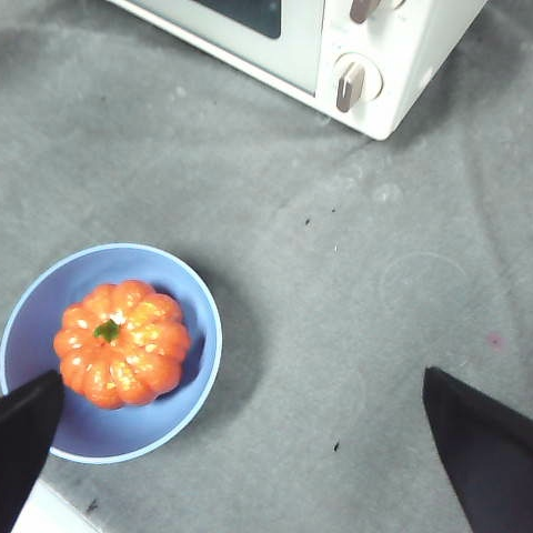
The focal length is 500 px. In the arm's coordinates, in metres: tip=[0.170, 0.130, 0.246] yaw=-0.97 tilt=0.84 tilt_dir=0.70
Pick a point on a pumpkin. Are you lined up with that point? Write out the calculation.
Pumpkin: pixel (121, 341)
Spot straight below the gripper: (277, 466)
Error right in the picture ≈ -0.090 m
Error up in the picture ≈ 0.064 m
Picture right, in the arm's axes = (cos(yaw), sin(yaw)) = (cos(-0.97), sin(-0.97)) = (0.565, -0.825)
Picture up, in the arm's axes = (-sin(yaw), cos(yaw)) = (0.825, 0.565)
Move = error right × picture right + error up × picture up = -0.090 × (0.565, -0.825) + 0.064 × (0.825, 0.565) = (0.002, 0.110) m
Target = tip + move = (0.170, 0.130) + (0.002, 0.110) = (0.172, 0.240) m
Distance to move = √(0.002² + 0.110²) = 0.110 m
Lined up (within 0.02 m)? 0.110 ≥ 0.02, so no
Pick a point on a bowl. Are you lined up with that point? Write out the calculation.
Bowl: pixel (94, 435)
Spot straight below the gripper: (277, 466)
Error right in the picture ≈ -0.110 m
Error up in the picture ≈ 0.015 m
Picture right, in the arm's axes = (cos(yaw), sin(yaw)) = (cos(-0.97), sin(-0.97)) = (0.565, -0.825)
Picture up, in the arm's axes = (-sin(yaw), cos(yaw)) = (0.825, 0.565)
Move = error right × picture right + error up × picture up = -0.110 × (0.565, -0.825) + 0.015 × (0.825, 0.565) = (-0.050, 0.099) m
Target = tip + move = (0.170, 0.130) + (-0.050, 0.099) = (0.120, 0.229) m
Distance to move = √((-0.050)² + 0.099²) = 0.111 m
Lined up (within 0.02 m)? 0.111 ≥ 0.02, so no
